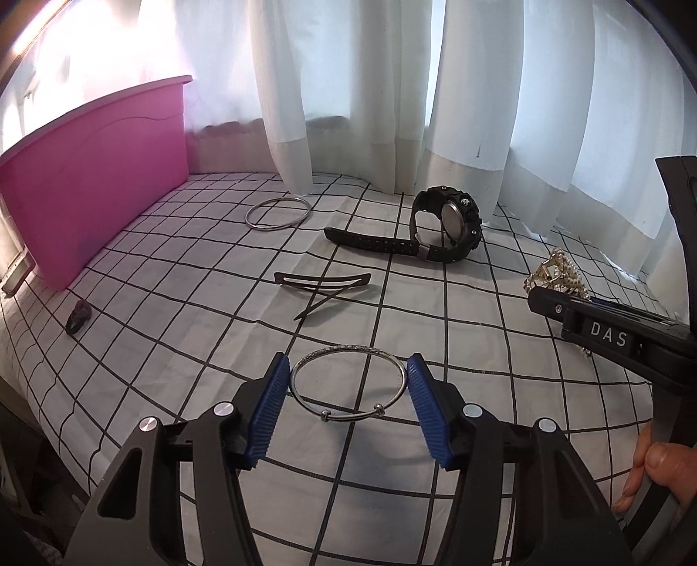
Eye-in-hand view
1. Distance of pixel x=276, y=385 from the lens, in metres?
Its depth is about 0.092m.
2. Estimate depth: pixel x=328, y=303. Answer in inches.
About 7.3in from the camera.
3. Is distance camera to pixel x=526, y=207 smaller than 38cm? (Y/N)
Y
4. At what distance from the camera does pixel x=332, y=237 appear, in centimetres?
23.2cm from the camera.
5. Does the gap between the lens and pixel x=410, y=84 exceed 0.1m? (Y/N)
Y
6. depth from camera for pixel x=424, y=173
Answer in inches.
Roughly 10.9in from the viewpoint.
